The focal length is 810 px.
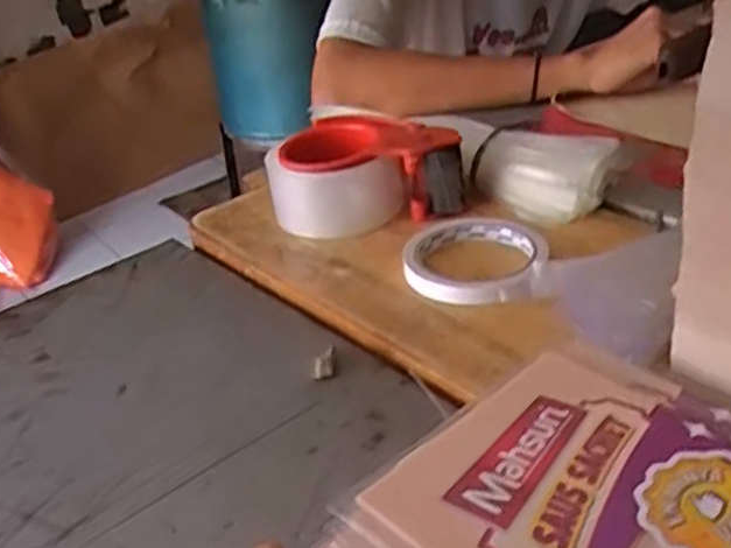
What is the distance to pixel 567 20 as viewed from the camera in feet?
3.651

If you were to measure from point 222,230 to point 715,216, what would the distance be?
40.0 cm

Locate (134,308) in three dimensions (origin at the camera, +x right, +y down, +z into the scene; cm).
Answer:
(-15.9, 2.4, 56.6)

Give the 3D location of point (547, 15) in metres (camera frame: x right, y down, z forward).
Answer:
(0.246, -0.349, 1.080)

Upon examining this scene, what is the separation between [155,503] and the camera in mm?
402

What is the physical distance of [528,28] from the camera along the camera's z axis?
107.9 centimetres

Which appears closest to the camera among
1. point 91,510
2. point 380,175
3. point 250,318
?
point 91,510

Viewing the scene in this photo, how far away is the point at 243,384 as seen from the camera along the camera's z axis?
0.470 m

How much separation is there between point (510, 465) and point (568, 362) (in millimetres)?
70

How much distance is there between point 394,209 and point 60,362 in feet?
0.862

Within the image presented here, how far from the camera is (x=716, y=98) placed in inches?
11.88

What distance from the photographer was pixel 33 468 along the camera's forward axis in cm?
43.0

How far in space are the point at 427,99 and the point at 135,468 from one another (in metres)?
0.506

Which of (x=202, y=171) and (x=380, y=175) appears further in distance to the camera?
(x=202, y=171)

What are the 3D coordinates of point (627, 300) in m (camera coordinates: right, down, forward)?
(0.138, 0.014, 0.420)

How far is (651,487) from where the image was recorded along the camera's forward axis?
0.995 feet

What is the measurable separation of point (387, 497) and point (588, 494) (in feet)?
0.255

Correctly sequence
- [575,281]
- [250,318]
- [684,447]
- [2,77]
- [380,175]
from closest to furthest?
1. [684,447]
2. [575,281]
3. [250,318]
4. [380,175]
5. [2,77]

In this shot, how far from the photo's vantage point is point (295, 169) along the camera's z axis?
59.0 centimetres

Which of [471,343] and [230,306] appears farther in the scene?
[230,306]

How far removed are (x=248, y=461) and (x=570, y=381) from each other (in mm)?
172

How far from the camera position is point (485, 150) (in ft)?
2.035

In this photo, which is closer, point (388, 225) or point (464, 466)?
point (464, 466)
